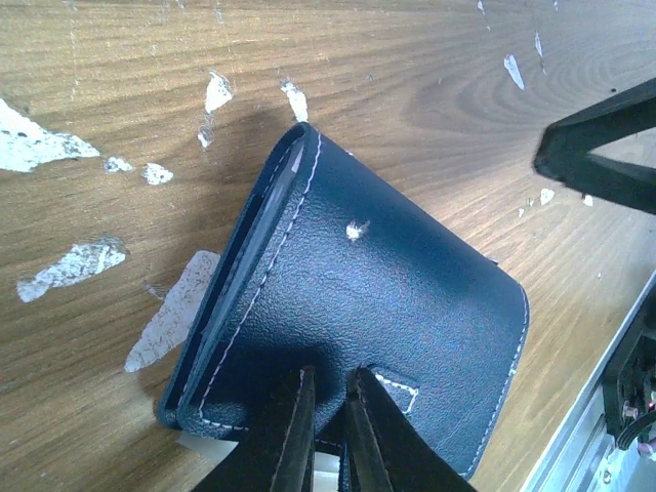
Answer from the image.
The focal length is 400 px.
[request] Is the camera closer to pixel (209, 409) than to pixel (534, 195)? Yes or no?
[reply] yes
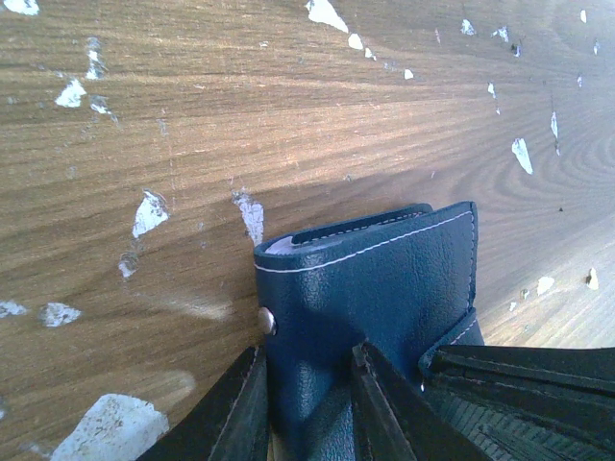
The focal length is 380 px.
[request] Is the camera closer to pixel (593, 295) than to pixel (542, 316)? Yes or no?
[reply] no
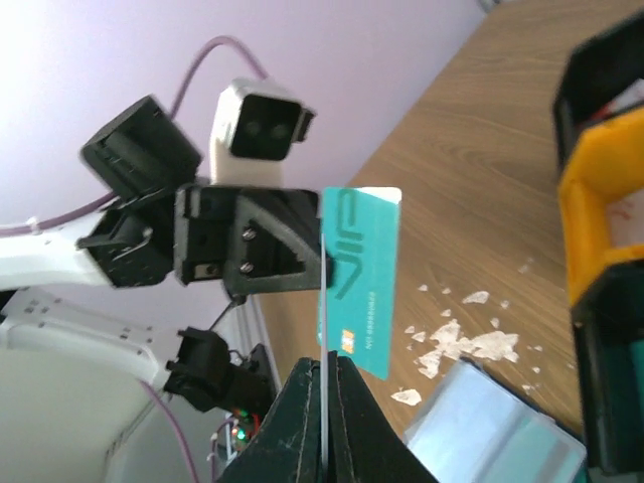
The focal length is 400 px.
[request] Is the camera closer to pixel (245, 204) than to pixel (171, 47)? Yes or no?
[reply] yes
